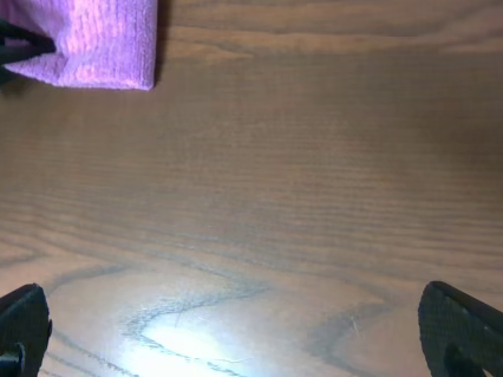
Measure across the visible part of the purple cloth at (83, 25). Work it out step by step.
Physical span ≈ 12.4 cm
Edge pixels: (19, 25), (156, 25)
Span in pixels = 156 - 19 = 137 px
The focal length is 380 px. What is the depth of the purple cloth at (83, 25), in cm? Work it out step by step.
Distance = focal length · physical span / span in pixels = 380 · 12.4 / 137 = 34.4 cm
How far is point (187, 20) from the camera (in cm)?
33.9
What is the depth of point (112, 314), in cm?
30.2
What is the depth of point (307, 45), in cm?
30.3
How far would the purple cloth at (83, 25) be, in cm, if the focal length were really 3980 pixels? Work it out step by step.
Distance = focal length · physical span / span in pixels = 3980 · 12.4 / 137 = 360.2 cm
